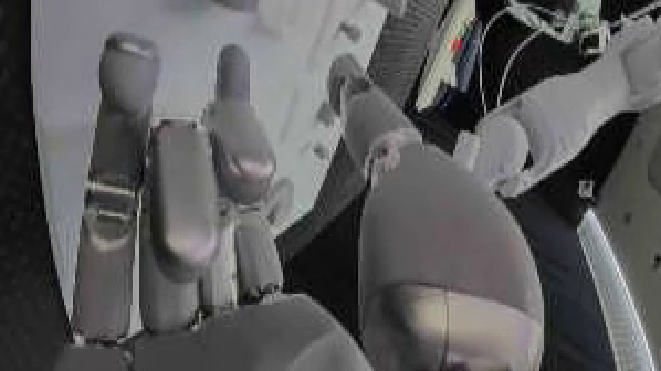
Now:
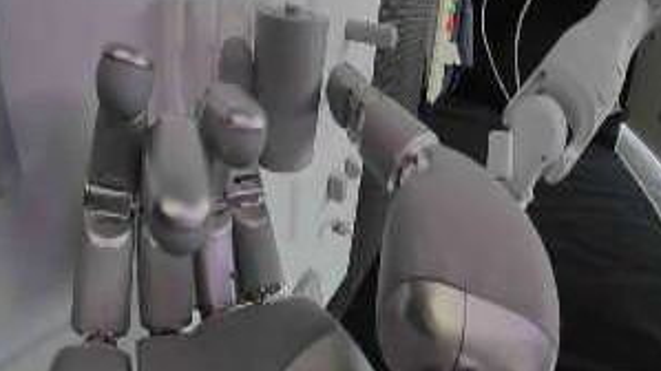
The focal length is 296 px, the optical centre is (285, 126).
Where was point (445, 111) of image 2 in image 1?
[430, 124]
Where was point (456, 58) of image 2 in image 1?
[452, 79]
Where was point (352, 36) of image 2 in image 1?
out of view
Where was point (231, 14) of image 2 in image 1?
out of view
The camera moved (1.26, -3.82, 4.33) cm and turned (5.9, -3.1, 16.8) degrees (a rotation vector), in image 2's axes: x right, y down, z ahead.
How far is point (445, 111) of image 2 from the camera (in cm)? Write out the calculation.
Same point in image 1: (430, 124)
Lens distortion: too large to triangulate
Depth ≈ 176.9 cm
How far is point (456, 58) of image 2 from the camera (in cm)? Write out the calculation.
Same point in image 1: (452, 79)
Lens distortion: too large to triangulate
Depth ≈ 145.4 cm
